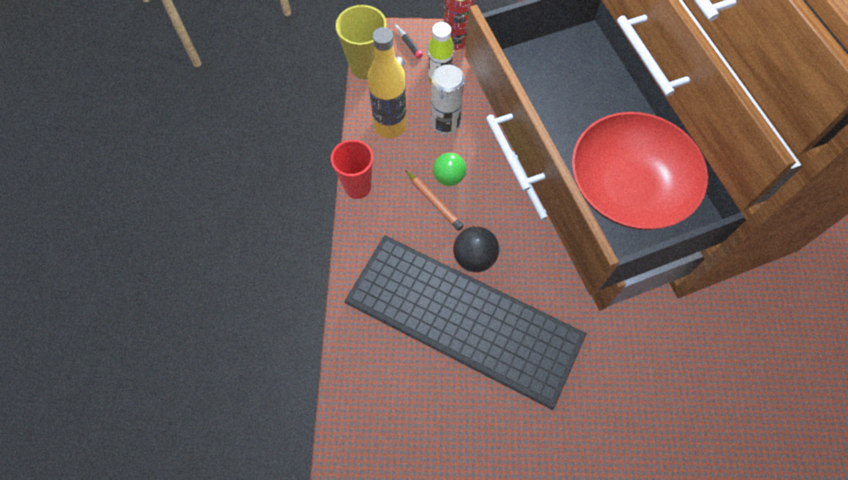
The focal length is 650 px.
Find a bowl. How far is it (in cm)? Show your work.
Location: (639, 170)
Opposite edges: (573, 154), (706, 187)
Size in pixels = √((706 - 573)² + (187 - 154)²) = 137 px
True size ≈ 18.7 cm
Distance from the camera = focal length × true size / size in pixels = 650 × 18.7 / 137 = 88.7 cm
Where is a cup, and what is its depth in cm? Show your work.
Location: (353, 163)
Opposite edges: (352, 140), (352, 197)
Size in pixels = 197 - 140 = 57 px
True size ≈ 9.6 cm
Distance from the camera = focal length × true size / size in pixels = 650 × 9.6 / 57 = 109.5 cm
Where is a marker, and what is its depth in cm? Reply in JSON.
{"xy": [435, 201], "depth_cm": 108.6}
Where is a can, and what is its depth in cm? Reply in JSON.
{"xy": [446, 99], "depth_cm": 105.6}
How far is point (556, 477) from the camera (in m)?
0.922
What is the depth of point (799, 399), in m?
0.967
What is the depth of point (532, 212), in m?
1.093
